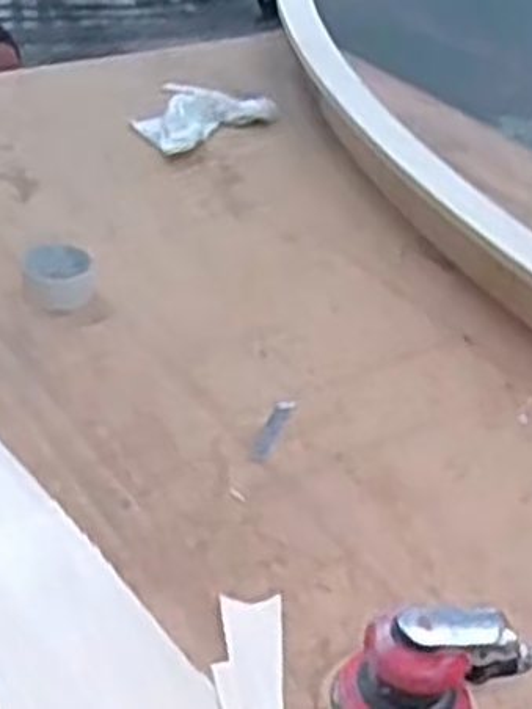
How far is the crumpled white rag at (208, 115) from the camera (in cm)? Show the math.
Edges: (147, 141), (268, 98)
True size: about 18.9 cm
Size in pixels = sqrt((268 - 147)^2 + (141 - 98)^2) = 128 px
Focal length: about 1100 px
Depth = focal length * true size / size in pixels = 1100 * 18.9 / 128 = 162.4 cm
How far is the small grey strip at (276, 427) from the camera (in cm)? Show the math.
Edges: (288, 399), (256, 461)
True size: about 6.8 cm
Size in pixels = sqrt((288 - 256)^2 + (461 - 399)^2) = 70 px
Depth = focal length * true size / size in pixels = 1100 * 6.8 / 70 = 106.9 cm
